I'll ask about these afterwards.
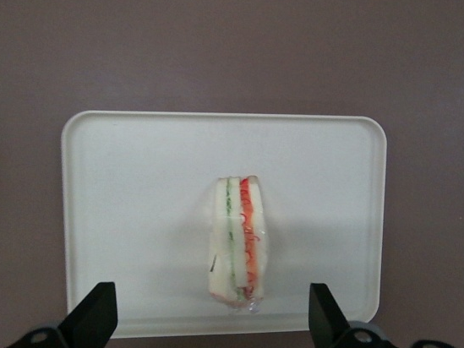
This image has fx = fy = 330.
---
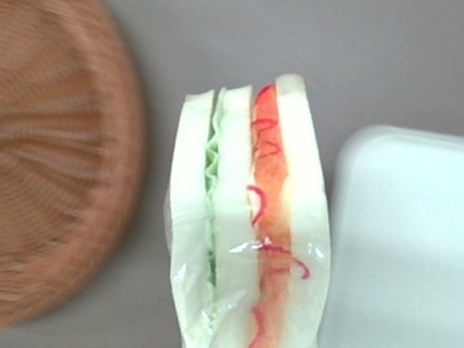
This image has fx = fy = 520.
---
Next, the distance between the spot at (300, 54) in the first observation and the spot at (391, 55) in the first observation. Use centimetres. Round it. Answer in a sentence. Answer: distance from the spot at (300, 54) in the first observation to the spot at (391, 55) in the first observation is roughly 12 cm
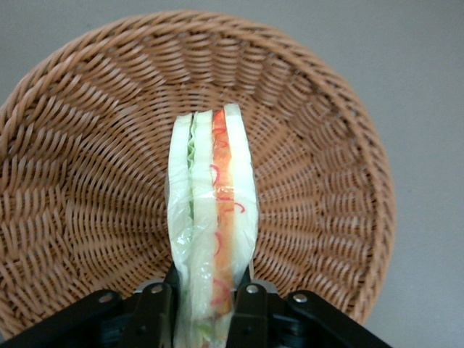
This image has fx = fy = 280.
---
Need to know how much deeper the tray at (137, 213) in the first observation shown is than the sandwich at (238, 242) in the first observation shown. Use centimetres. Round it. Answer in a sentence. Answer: The extra depth of the tray at (137, 213) in the first observation shown over the sandwich at (238, 242) in the first observation shown is 6 cm.
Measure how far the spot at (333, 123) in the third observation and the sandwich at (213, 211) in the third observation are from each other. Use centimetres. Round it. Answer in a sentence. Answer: The vector from the spot at (333, 123) in the third observation to the sandwich at (213, 211) in the third observation has a length of 12 cm.
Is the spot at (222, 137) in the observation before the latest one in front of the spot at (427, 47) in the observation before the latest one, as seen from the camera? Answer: yes
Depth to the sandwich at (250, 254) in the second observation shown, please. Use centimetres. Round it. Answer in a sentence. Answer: Seen from the camera, the sandwich at (250, 254) in the second observation shown lies at a depth of 16 cm.
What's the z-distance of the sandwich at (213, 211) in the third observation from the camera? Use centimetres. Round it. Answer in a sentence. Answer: The range from the camera to the sandwich at (213, 211) in the third observation is 14 cm.
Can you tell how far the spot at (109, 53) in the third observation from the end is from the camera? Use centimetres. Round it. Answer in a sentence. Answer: The estimated depth of the spot at (109, 53) in the third observation from the end from the camera is 38 cm.
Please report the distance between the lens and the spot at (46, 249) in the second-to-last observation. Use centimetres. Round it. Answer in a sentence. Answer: The spot at (46, 249) in the second-to-last observation lies at roughly 41 cm from the camera.
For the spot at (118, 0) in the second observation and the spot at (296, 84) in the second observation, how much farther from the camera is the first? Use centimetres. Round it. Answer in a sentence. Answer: The range offset of the spot at (118, 0) in the second observation beyond the spot at (296, 84) in the second observation is 20 cm.
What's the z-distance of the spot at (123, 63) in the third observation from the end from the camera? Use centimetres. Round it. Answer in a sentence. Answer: Along the camera's viewing axis, the spot at (123, 63) in the third observation from the end is 38 cm out.
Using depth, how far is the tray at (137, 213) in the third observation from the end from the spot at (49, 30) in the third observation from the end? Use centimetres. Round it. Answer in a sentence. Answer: The distance from the tray at (137, 213) in the third observation from the end to the spot at (49, 30) in the third observation from the end is 23 cm.
